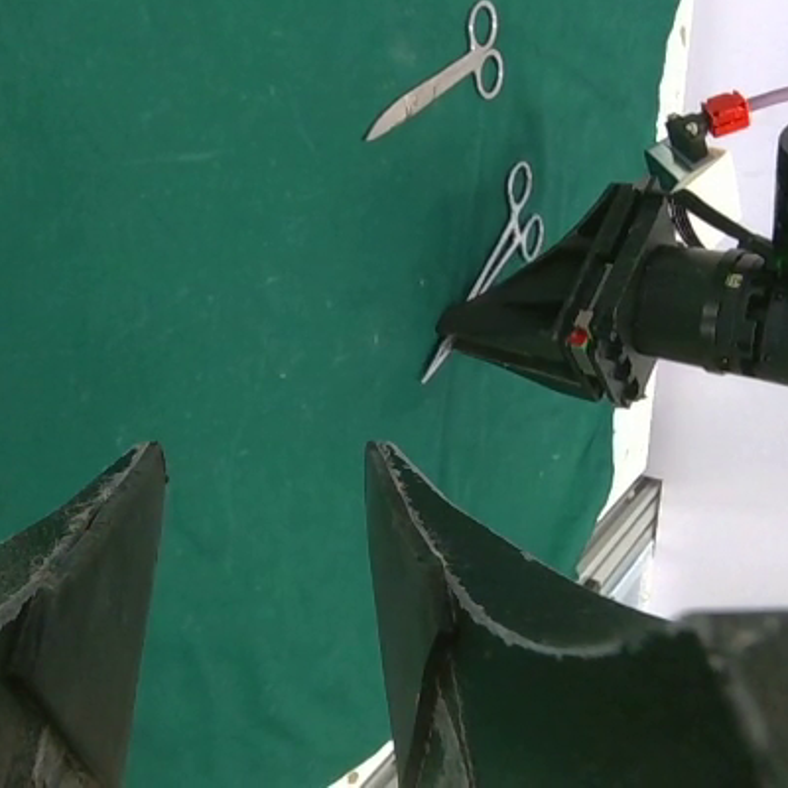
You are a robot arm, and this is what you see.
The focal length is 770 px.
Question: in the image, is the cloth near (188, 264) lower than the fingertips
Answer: No.

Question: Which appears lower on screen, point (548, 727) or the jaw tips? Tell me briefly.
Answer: In the photo, point (548, 727) appears lower than the jaw tips.

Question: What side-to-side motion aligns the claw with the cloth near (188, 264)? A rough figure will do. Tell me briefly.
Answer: About 35 millimeters left.

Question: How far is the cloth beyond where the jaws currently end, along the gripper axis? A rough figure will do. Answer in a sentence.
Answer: I'd say 122 millimeters.

